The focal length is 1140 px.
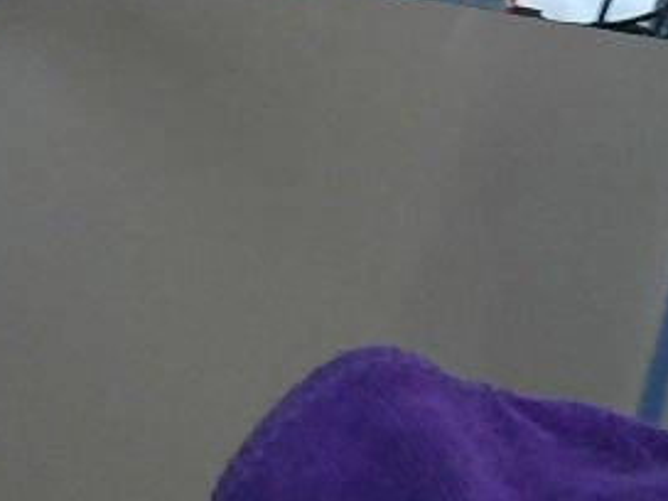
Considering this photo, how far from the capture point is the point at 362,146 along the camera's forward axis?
539 mm

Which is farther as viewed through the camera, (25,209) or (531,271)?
(25,209)

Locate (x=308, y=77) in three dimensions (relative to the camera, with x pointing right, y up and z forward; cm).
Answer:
(-1.2, 8.5, 56.5)

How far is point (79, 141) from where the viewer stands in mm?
577

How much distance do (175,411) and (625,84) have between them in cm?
25.3

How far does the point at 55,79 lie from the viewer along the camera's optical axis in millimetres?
600

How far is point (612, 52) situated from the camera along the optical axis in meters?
0.532

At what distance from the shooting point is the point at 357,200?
52.6cm

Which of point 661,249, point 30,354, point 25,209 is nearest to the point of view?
point 661,249

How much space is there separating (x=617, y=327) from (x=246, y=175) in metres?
0.190

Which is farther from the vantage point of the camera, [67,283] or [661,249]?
[67,283]

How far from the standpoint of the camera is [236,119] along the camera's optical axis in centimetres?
56.3

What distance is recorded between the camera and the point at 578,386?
460 mm

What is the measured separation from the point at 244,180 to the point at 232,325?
7.5 cm

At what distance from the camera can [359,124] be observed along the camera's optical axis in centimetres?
54.6

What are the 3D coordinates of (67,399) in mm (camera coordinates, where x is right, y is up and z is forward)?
(-116, -66, 511)

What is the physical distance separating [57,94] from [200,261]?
0.133 meters

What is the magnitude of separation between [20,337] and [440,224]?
0.198 metres

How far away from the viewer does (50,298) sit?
538 mm

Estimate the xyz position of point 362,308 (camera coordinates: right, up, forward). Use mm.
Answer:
(13, -25, 500)

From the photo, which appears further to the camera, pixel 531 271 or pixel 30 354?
pixel 30 354

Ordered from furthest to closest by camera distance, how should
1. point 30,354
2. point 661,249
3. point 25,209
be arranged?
point 25,209 > point 30,354 > point 661,249

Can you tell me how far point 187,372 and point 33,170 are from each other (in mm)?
143
